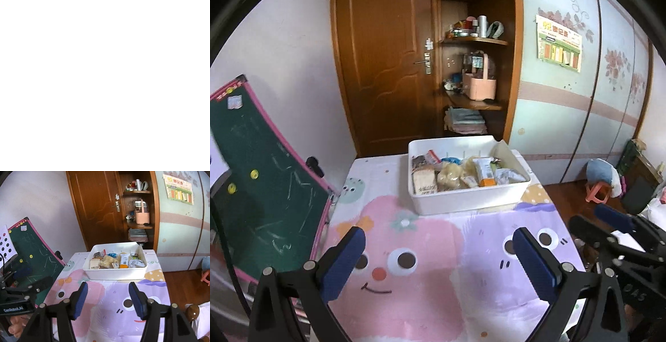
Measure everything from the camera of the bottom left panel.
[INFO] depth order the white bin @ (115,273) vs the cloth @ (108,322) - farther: the white bin
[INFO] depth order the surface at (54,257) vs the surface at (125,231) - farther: the surface at (125,231)
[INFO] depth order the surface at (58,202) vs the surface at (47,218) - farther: the surface at (58,202)
